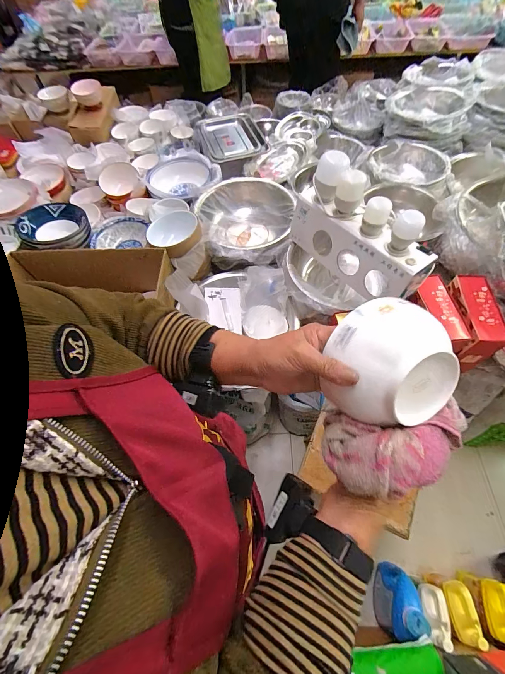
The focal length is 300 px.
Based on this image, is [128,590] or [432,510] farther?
[432,510]

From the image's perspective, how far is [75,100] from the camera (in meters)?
1.227

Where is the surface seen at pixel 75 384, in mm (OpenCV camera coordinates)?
(-133, 35, 222)

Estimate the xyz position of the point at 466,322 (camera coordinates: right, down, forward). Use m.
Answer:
(0.559, -0.039, 0.769)

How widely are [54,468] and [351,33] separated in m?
2.335

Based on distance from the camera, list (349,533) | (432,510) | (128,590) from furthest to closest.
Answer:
(432,510), (349,533), (128,590)

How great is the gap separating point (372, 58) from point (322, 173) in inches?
82.43

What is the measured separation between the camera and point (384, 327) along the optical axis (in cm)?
28.8

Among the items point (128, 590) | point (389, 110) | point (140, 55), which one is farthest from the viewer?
point (140, 55)

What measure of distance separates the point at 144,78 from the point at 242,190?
1617 millimetres

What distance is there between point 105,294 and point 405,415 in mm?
371

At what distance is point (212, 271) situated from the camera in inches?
39.37

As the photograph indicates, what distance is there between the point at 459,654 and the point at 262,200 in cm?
149.0

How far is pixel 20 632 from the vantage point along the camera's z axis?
0.429ft

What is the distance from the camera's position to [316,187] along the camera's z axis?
812 millimetres

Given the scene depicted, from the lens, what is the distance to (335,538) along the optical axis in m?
0.301

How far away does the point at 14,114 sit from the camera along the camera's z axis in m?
1.318

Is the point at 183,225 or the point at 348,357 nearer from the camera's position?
the point at 348,357

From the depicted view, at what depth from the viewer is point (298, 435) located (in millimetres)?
1266

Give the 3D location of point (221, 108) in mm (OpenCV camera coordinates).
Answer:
(-148, -1103, 1424)

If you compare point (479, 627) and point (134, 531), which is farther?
point (479, 627)

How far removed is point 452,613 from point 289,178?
60.01 inches

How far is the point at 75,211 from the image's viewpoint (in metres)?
0.933
